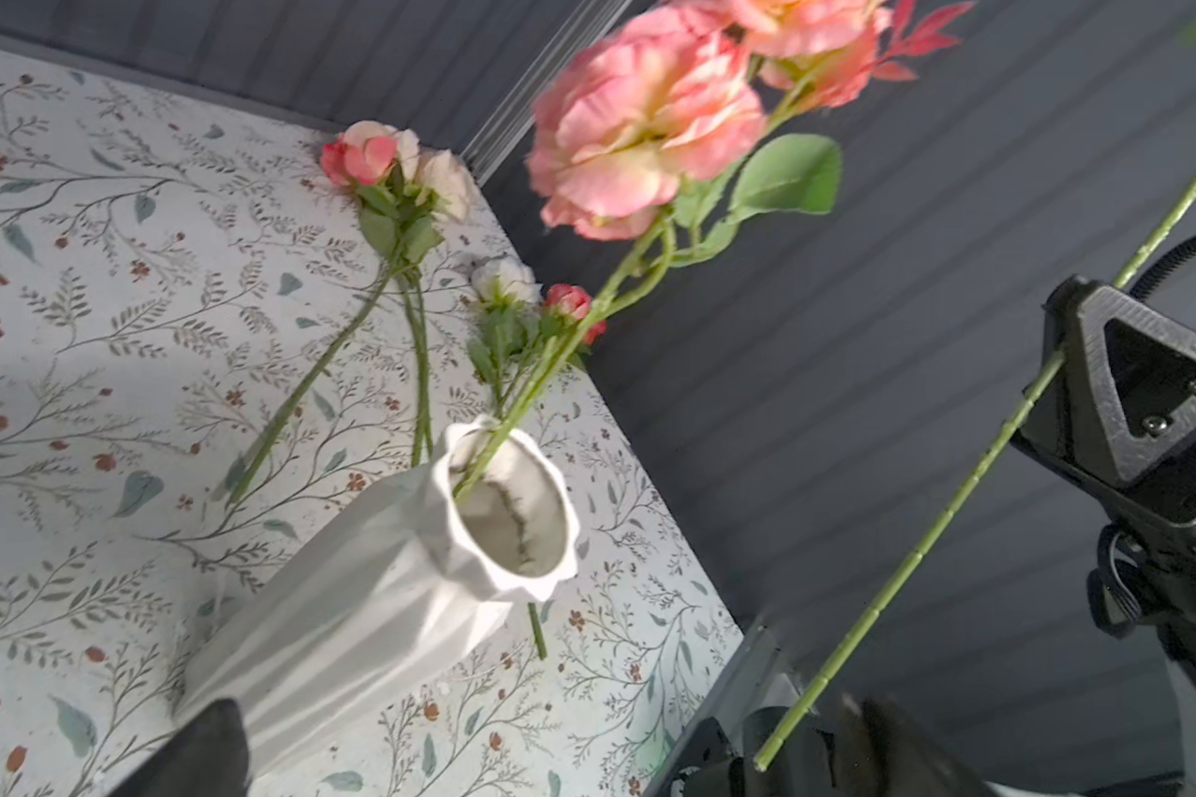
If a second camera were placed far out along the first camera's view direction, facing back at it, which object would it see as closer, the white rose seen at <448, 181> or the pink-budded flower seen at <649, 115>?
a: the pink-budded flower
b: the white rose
b
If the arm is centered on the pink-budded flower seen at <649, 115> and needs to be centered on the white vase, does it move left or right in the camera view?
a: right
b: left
b
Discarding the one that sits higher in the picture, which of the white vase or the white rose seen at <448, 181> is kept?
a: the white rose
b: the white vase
b
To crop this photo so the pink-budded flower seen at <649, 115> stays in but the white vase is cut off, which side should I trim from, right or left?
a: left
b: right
a
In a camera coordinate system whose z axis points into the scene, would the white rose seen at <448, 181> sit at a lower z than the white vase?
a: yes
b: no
b
